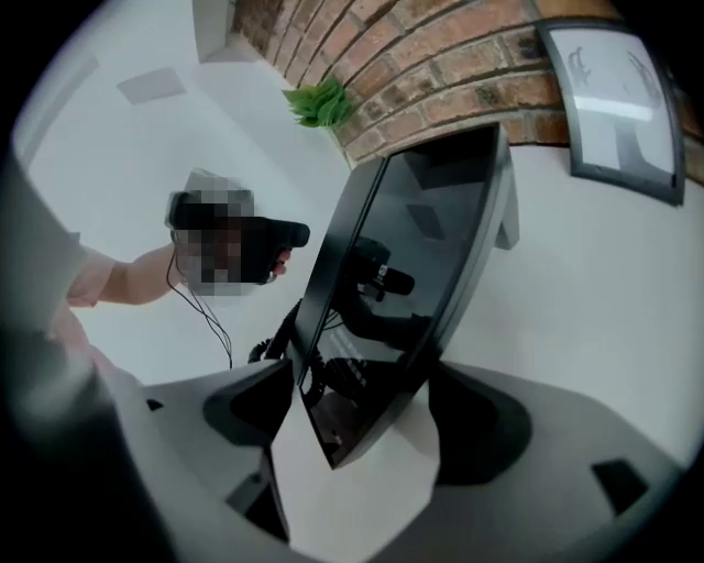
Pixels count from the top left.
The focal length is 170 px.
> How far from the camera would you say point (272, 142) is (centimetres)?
35.4cm.
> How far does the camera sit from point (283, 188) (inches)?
16.3in.
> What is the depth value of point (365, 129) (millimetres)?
339mm.
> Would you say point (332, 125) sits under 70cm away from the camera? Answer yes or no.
Yes.
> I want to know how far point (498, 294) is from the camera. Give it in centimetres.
15.3cm.
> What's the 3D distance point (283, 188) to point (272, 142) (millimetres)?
139mm.
